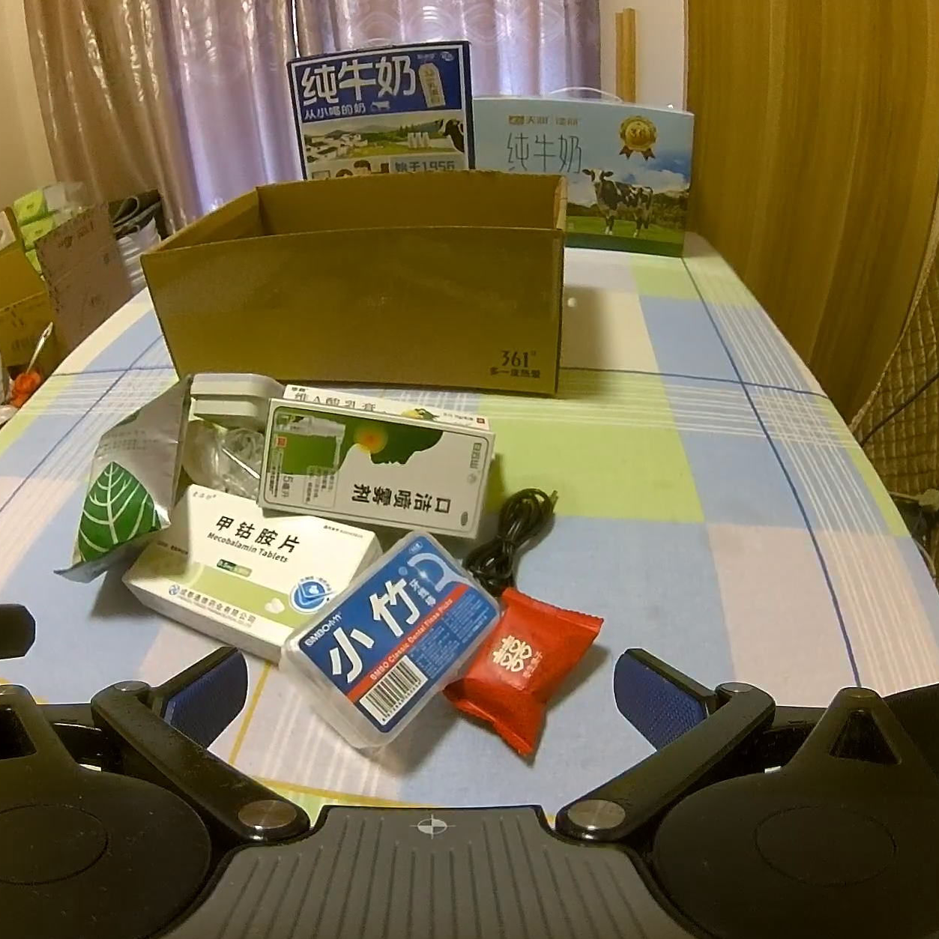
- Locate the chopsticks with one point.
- I don't see the chopsticks anywhere in the frame.
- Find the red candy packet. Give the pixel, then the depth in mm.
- column 529, row 666, 221mm
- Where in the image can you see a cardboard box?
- column 357, row 299
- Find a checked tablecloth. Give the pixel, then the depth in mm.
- column 694, row 524, 304mm
